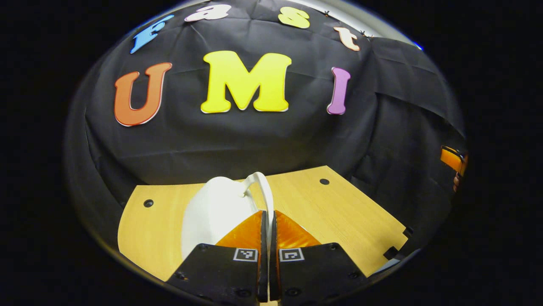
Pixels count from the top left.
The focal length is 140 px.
### Distance of the white handle at [264, 189] from the lens?
About 5.5 inches.

### Distance of the spot at pixel [322, 193] from the lens?
About 22.1 inches.

### Distance of the spot at pixel [361, 228] from the lens?
About 13.8 inches.

